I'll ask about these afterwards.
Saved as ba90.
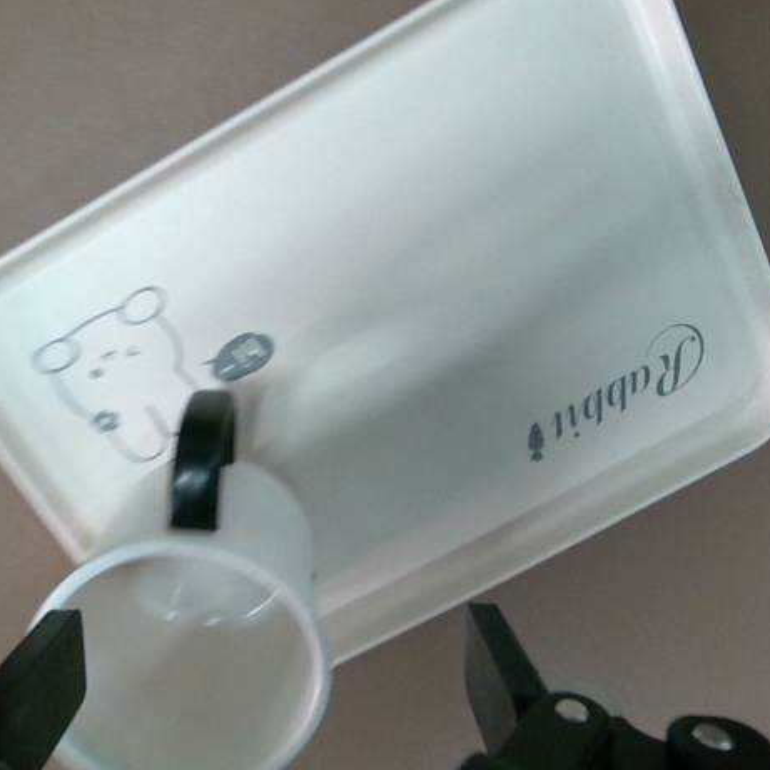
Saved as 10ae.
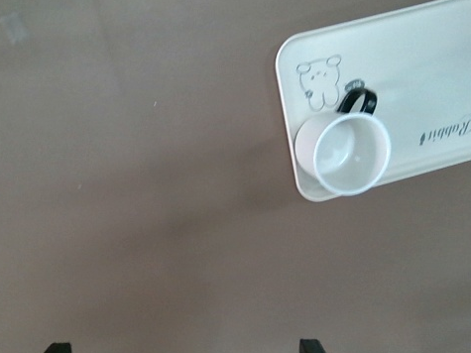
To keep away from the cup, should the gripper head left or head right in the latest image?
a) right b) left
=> b
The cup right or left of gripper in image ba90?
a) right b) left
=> b
